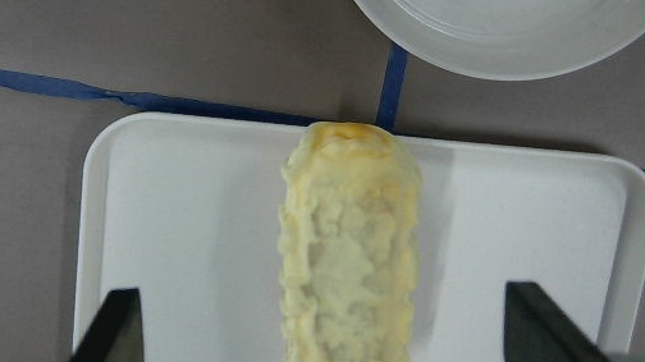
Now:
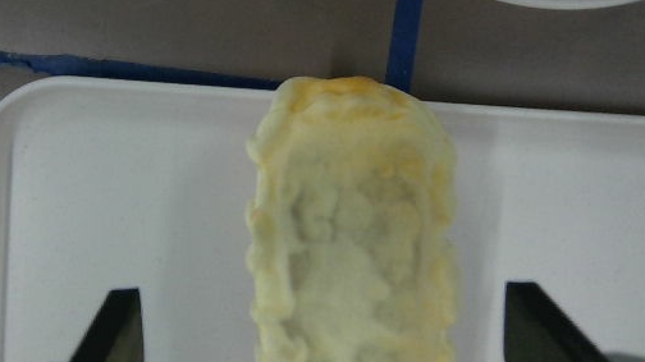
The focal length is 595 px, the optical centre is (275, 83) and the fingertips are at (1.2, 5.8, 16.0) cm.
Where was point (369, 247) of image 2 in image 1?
[361, 241]
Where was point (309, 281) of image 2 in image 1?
[321, 262]
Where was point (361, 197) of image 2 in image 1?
[358, 209]
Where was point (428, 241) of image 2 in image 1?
[400, 237]
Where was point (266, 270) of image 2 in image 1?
[292, 253]
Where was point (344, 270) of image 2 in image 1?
[344, 255]
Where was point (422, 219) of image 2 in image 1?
[397, 223]
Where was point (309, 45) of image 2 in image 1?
[324, 91]
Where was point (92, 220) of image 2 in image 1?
[164, 210]
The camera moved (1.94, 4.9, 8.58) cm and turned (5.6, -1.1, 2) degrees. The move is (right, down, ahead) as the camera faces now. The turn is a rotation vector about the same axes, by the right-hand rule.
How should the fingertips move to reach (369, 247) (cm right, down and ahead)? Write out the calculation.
In image 1: (361, 241)
Lens distortion: small
Corrected for the turn = (361, 241) rotated by (-5.6, 1.1, -2) degrees = (382, 302)
Disparity in y = 302 - 247 = 55 px
Pixels from centre = 302 - 83 = 219 px
Depth = (focal length * move down - pixels from centre * move ahead) / disparity = (595 * 4.9 - 219 * 8.58) / 55 = (2915.5 - 1879.02) / 55 = 1036.48 / 55 = 18.8 cm
Right of the camera = (x - centre x) * depth / focal length = (369 - 275) * 18.8 / 595 = 3.0 cm
Down from the camera = (y - centre y) * depth / focal length = (247 - 83) * 18.8 / 595 = 5.2 cm
Offset = (right, down, depth) - fingertips = (3.0, 5.2, 18.8) - (1.2, 5.8, 16.0) = (1.8, -0.6, 2.8) cm
Between the fingers? no
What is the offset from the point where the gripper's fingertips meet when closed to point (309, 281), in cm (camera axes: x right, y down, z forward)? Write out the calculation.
In image 1: (321, 262)
Lens distortion: small
Corrected for the turn = (321, 262) rotated by (-5.6, 1.1, -2) degrees = (342, 326)
Disparity in y = 326 - 281 = 45 px
Pixels from centre = 326 - 83 = 243 px
Depth = (focal length * move down - pixels from centre * move ahead) / disparity = (595 * 4.9 - 243 * 8.58) / 45 = (2915.5 - 2084.94) / 45 = 830.56 / 45 = 18.5 cm
Right of the camera = (x - centre x) * depth / focal length = (309 - 275) * 18.5 / 595 = 1.1 cm
Down from the camera = (y - centre y) * depth / focal length = (281 - 83) * 18.5 / 595 = 6.2 cm
Offset = (right, down, depth) - fingertips = (1.1, 6.2, 18.5) - (1.2, 5.8, 16.0) = (-0.1, 0.4, 2.5) cm
Between the fingers? no
